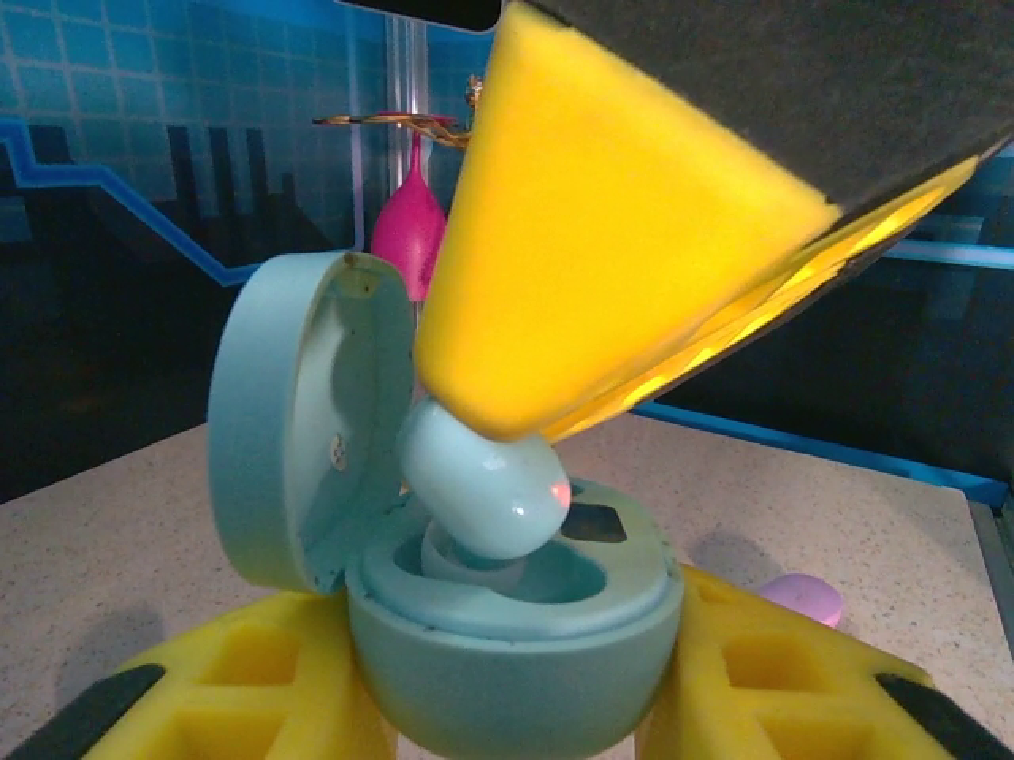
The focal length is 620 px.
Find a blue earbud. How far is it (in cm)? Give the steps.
Position in the image: (484, 483)
Endpoints: (402, 459), (566, 517)
Size in the image = sqrt((566 - 402)^2 + (517 - 459)^2) = 174 px
True size: about 1.9 cm
Distance from the camera = focal length * true size / size in the image = 620 * 1.9 / 174 = 6.8 cm
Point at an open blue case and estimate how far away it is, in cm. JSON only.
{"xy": [507, 649], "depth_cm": 6.0}
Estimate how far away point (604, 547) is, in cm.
7.6
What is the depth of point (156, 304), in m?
0.588
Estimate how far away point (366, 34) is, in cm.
74.6
